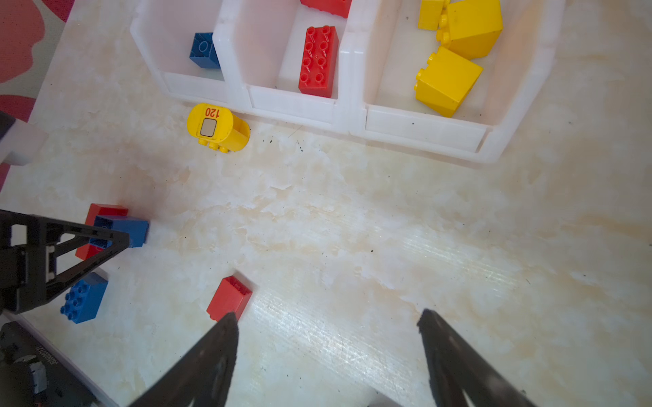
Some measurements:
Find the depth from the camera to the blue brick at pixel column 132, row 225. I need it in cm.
Approx. 27.7 centimetres.
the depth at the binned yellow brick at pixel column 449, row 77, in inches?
Approx. 7.4 inches.
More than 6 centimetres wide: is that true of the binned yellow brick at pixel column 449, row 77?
Nope.
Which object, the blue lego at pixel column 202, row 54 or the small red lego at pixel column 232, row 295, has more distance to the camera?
The blue lego.
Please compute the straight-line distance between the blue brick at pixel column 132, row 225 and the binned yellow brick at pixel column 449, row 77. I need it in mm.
Approx. 372 millimetres.
